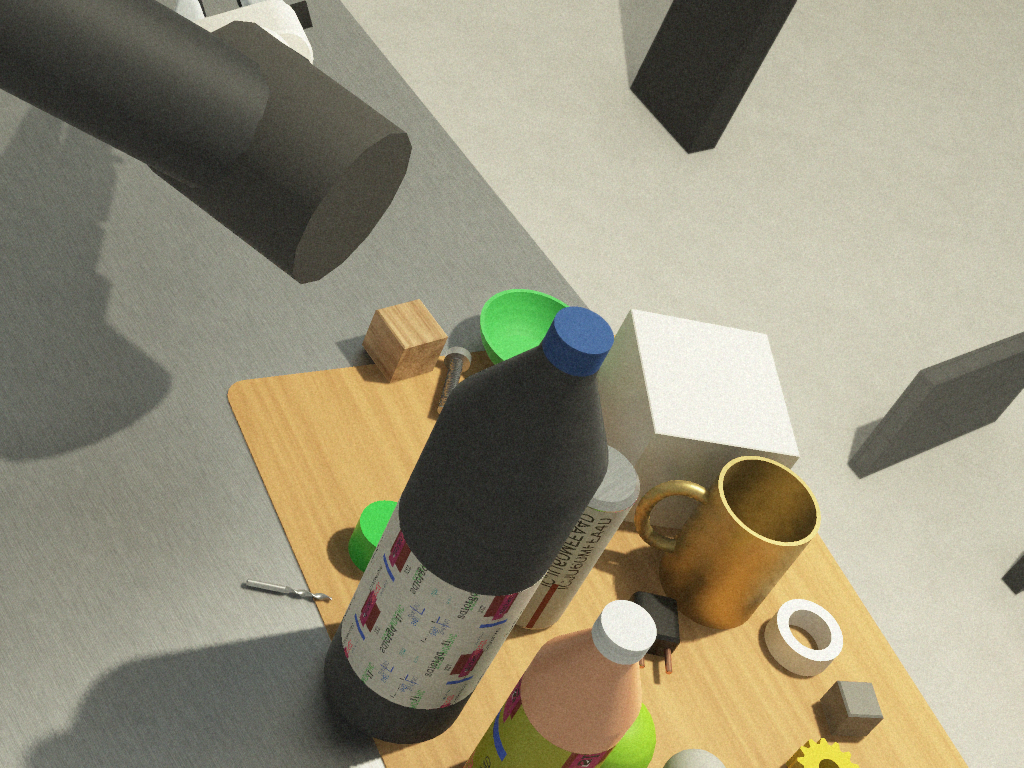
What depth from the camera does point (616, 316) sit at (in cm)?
263.8

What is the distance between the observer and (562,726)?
2.676ft

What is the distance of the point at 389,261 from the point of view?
120.2cm

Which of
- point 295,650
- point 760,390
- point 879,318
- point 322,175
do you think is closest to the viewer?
point 322,175

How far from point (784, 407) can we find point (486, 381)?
0.377 m

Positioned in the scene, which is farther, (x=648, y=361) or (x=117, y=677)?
(x=648, y=361)

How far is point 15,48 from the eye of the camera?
811mm

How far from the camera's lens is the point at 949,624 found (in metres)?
2.425

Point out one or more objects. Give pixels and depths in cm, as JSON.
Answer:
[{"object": "block", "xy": [851, 708], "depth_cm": 102.6}, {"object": "box", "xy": [690, 404], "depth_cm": 106.4}]

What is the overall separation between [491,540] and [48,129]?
0.571 meters

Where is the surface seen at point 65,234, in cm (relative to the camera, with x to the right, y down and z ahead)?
(-31.0, -10.4, 110.6)

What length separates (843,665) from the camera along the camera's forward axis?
108.5 cm

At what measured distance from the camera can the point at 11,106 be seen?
3.849 ft

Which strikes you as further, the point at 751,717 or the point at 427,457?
the point at 751,717

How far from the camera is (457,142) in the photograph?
2.805 meters

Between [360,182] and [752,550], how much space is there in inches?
13.40

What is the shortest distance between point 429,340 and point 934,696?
147.0cm

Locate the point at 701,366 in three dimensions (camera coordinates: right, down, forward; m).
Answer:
(0.130, -0.012, 1.093)
